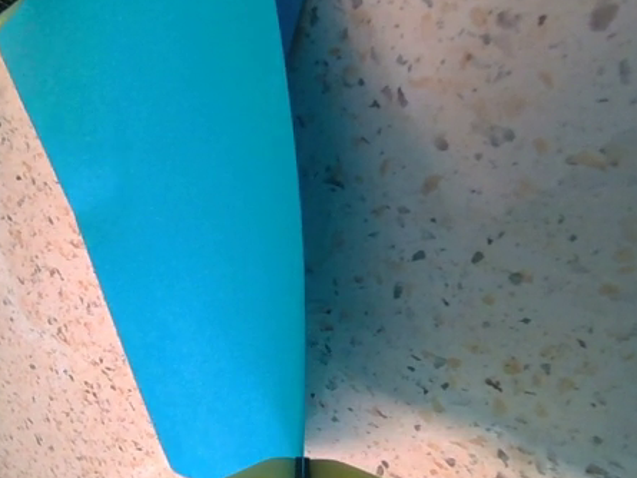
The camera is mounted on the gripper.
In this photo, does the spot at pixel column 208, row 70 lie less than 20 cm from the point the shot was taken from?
Yes
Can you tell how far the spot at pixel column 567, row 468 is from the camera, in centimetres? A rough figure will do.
About 9 cm
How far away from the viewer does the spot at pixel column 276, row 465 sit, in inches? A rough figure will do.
About 3 in
